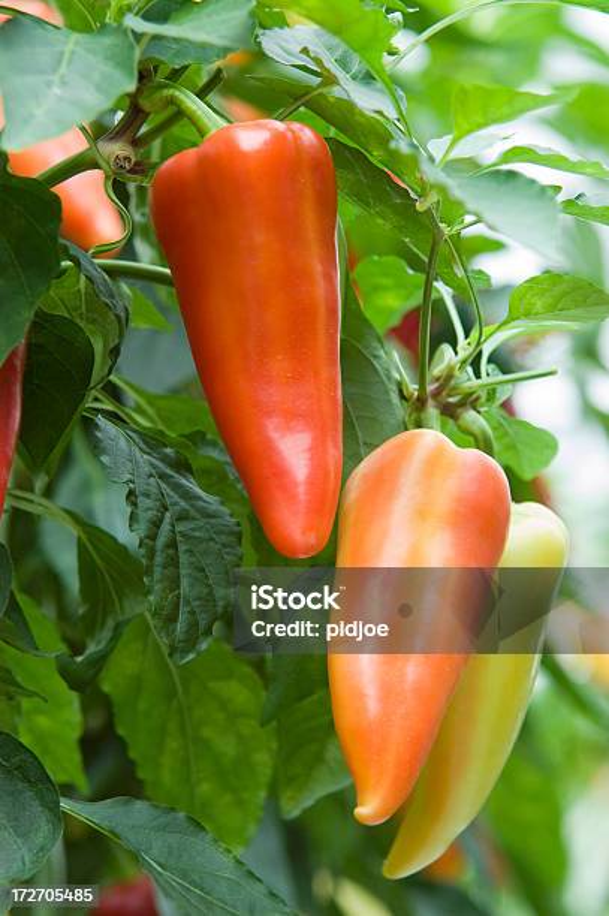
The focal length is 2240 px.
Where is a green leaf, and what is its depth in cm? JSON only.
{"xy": [174, 536], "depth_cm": 74.6}
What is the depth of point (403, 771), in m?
0.656
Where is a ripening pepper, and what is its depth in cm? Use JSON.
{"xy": [262, 312], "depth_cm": 67.4}
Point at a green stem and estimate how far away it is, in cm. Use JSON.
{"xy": [427, 310], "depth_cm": 74.4}
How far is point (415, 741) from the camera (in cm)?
65.9
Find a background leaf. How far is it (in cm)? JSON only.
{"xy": [180, 858], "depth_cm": 73.8}
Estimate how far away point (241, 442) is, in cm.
67.6
